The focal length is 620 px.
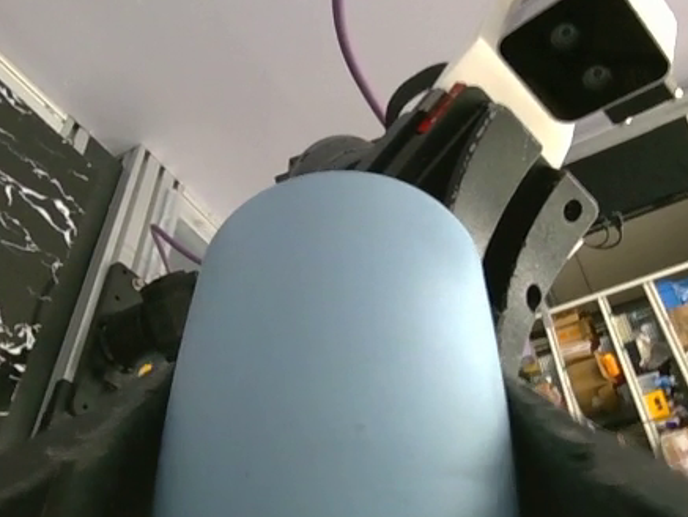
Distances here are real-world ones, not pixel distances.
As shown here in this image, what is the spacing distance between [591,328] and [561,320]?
0.211 m

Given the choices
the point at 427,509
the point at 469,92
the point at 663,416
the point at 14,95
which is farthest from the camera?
the point at 663,416

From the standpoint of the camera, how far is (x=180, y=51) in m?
0.760

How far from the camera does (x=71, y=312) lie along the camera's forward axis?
0.636 metres

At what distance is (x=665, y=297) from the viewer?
410.1 cm

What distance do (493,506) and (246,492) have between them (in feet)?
0.132

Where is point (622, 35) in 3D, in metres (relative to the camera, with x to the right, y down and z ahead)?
(0.086, -0.069, 0.191)

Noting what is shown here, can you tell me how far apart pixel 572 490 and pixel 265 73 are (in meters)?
0.750

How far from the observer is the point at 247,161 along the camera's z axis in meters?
0.889

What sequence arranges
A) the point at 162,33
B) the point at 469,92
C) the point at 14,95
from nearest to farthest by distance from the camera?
1. the point at 469,92
2. the point at 14,95
3. the point at 162,33

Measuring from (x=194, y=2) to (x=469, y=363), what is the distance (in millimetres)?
707

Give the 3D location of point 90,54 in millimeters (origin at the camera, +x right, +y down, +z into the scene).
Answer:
(-307, -246, 756)

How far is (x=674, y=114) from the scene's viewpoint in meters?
0.829

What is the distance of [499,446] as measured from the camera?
0.106 m

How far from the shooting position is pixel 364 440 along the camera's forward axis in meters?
0.094

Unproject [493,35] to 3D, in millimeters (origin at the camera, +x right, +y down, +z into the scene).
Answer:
(51, -76, 212)

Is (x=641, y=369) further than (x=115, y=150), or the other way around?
(x=641, y=369)

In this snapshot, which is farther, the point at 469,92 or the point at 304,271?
the point at 469,92

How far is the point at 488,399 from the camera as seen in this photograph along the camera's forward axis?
0.362 ft

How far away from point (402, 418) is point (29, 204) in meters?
0.646

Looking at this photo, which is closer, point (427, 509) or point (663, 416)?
point (427, 509)

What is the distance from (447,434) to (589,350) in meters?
4.402

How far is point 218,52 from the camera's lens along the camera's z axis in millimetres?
763
